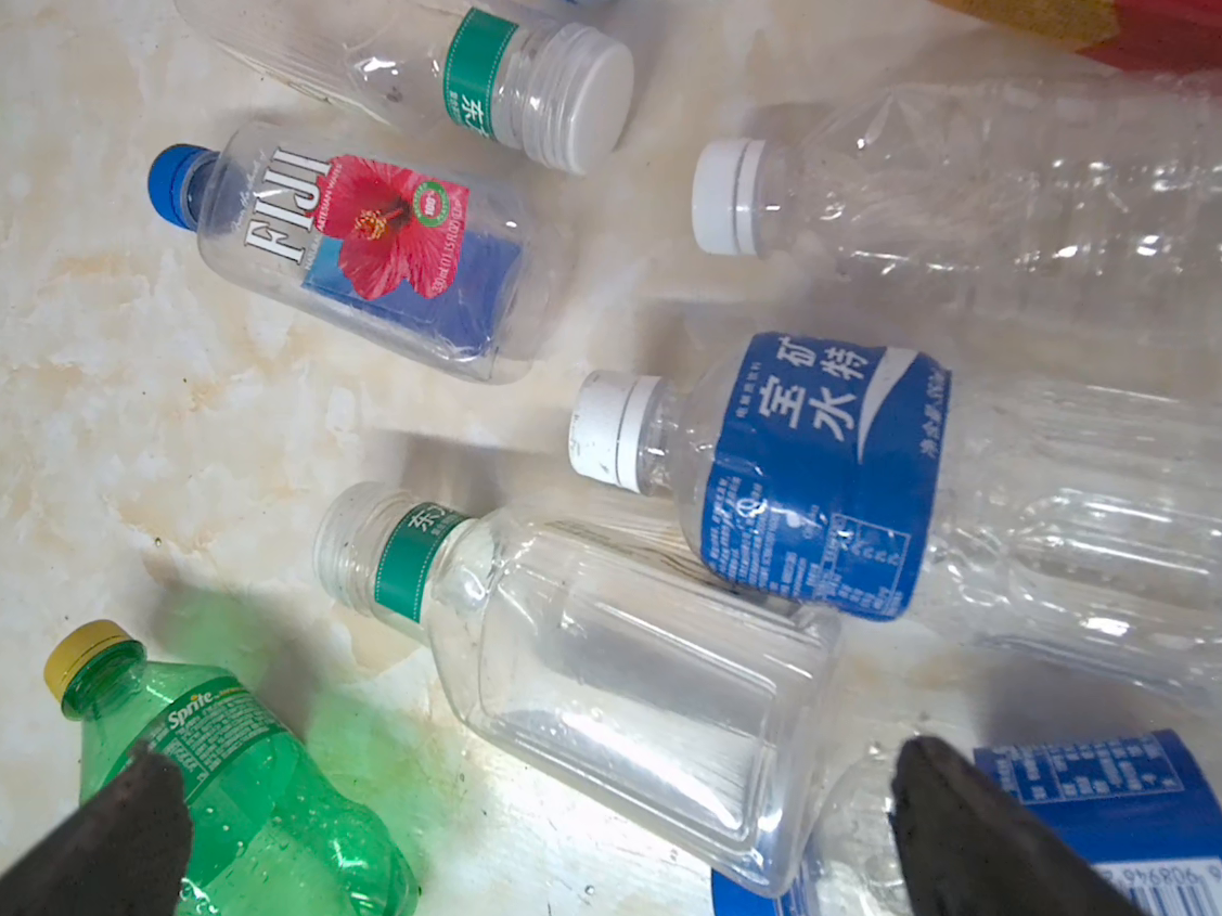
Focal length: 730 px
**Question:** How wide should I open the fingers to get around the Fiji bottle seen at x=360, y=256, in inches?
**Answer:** 2.0

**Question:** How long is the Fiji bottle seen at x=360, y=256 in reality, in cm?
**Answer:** 15.9

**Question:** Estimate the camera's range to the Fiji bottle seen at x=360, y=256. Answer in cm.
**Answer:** 23.1

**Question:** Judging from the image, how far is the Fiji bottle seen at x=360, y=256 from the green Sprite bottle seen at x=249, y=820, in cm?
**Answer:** 17.3

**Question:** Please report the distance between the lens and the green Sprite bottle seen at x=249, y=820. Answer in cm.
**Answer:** 23.4

